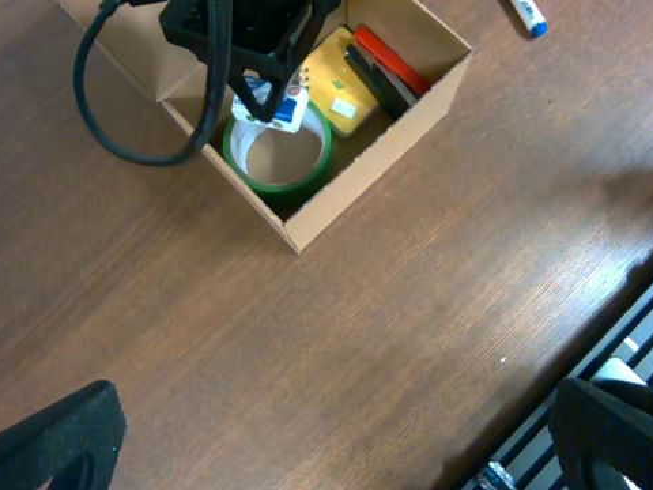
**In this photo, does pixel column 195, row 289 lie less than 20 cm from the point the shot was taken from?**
no

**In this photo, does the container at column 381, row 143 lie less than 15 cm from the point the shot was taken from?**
no

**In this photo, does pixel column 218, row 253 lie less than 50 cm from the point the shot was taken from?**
yes

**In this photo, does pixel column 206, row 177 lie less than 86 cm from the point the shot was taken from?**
yes

